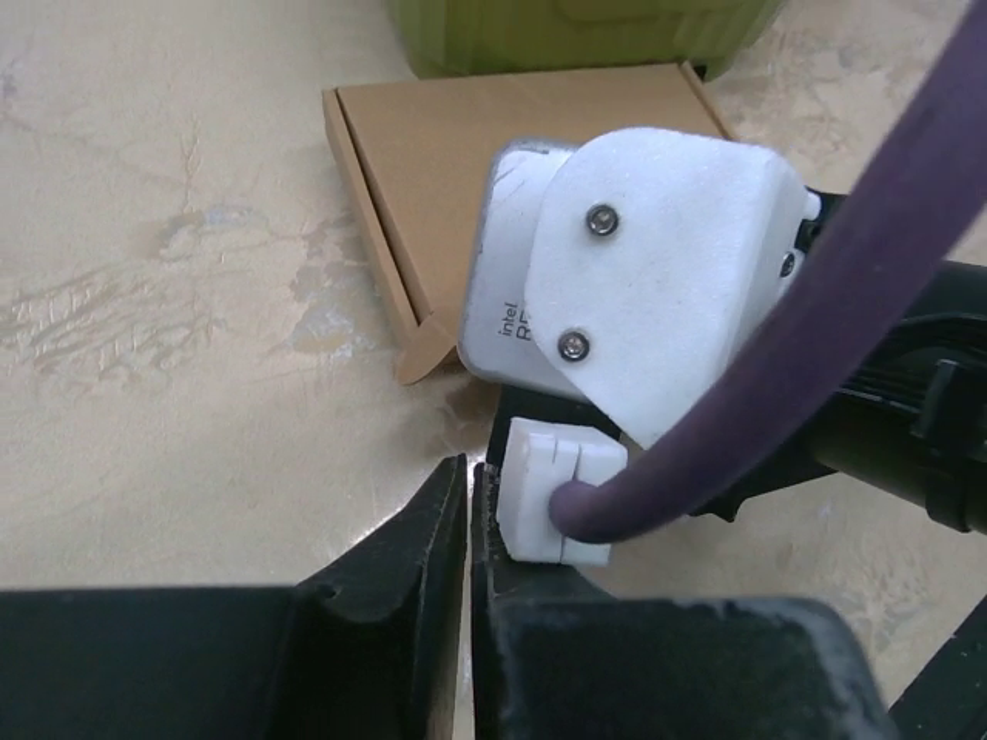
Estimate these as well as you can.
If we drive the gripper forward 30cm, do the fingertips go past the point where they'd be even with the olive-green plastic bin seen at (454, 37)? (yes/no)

Yes

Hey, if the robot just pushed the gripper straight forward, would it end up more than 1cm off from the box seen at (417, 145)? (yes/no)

Yes

